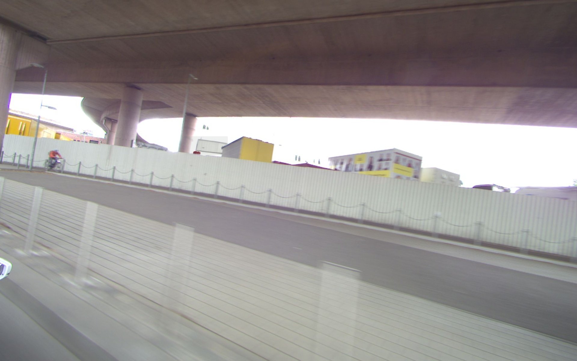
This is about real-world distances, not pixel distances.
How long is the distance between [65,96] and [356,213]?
50711 mm

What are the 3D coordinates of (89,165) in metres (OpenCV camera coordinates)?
(-16.09, -1.75, 23.83)

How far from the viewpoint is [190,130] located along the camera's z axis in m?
40.7

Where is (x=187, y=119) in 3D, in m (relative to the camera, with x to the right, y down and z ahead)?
(-14.01, -9.07, 40.59)

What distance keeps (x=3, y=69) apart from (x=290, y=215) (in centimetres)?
2373

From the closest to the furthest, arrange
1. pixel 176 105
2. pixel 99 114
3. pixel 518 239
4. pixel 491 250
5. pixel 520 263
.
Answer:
pixel 520 263
pixel 491 250
pixel 518 239
pixel 176 105
pixel 99 114

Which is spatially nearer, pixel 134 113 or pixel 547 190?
pixel 547 190

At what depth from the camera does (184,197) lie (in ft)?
51.1

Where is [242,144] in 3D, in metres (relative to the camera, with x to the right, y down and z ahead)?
(-3.49, -3.15, 21.94)

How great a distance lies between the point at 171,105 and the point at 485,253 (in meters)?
37.8

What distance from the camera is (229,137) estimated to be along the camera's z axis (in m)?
73.8

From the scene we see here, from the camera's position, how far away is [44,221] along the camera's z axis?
6.70 m

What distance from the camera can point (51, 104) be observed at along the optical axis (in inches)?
769

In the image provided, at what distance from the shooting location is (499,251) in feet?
36.3

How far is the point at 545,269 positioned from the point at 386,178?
27.4 ft

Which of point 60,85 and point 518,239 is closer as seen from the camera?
point 518,239

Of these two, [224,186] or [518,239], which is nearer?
[518,239]

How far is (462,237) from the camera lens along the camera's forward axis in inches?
597

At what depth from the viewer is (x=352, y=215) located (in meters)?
17.0

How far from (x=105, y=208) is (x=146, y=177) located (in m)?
13.4

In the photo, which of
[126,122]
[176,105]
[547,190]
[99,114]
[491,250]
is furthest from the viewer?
[99,114]

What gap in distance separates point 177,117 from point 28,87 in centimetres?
2204

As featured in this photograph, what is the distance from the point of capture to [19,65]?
22.1 m
